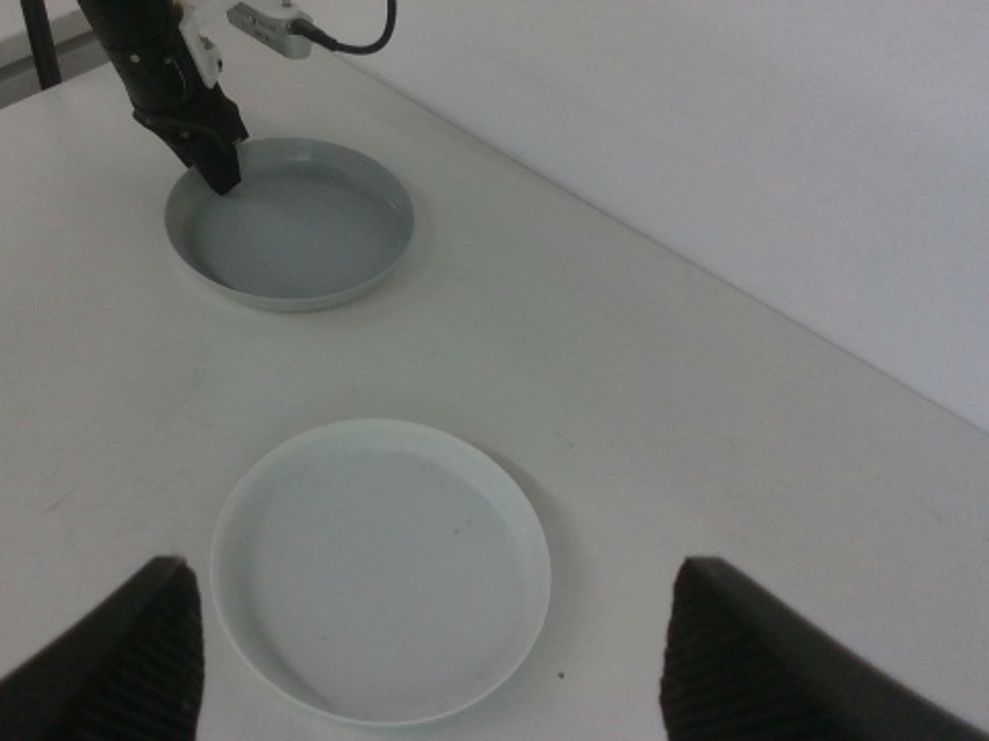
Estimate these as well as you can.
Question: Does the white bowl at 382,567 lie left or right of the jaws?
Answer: Left

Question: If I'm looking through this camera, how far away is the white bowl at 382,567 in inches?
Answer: 20.8 in

